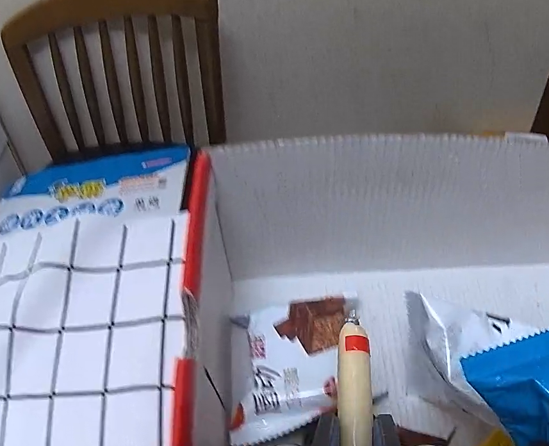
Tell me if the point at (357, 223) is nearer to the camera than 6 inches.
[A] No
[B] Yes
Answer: A
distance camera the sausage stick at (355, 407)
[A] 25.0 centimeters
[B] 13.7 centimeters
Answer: B
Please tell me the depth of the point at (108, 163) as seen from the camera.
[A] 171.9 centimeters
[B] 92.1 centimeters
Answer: B
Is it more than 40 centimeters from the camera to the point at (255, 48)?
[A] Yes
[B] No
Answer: A
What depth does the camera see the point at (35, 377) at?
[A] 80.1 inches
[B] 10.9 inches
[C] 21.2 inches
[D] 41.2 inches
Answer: B
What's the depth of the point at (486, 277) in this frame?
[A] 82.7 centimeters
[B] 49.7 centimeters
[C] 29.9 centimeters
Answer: C
